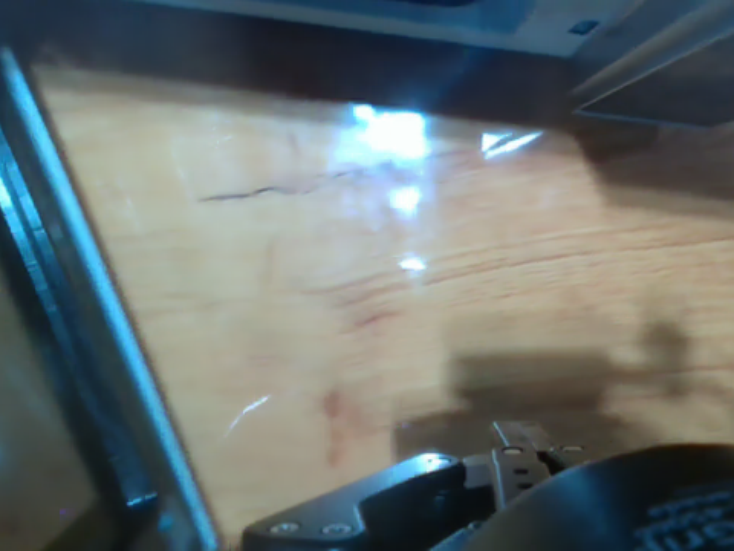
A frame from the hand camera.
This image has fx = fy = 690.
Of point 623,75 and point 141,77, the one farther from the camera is point 141,77.
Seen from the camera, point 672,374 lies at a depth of 0.432 meters.
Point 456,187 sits 0.431 meters from the camera.
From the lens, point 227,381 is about 0.451 meters away.
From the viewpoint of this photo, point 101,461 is 0.393 meters away.
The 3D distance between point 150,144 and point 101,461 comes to 0.191 meters.
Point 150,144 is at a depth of 0.440 meters.
